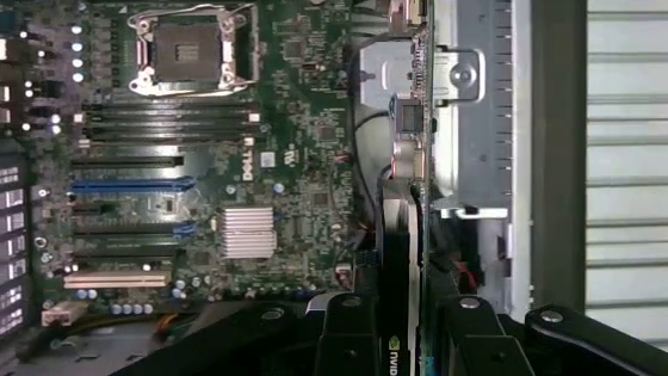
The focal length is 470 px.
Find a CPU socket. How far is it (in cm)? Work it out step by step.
Position in the image: (189, 47)
Edge pixels: (138, 51), (257, 49)
Size in the image = √((257 − 138)² + (51 − 49)²) = 119 px
True size ≈ 10.3 cm
Distance = focal length × true size / size in the image = 470 × 10.3 / 119 = 40.7 cm
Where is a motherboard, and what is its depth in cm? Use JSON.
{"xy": [181, 124], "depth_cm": 41.0}
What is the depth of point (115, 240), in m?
0.413
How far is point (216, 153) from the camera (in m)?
0.413
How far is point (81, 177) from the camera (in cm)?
41.0
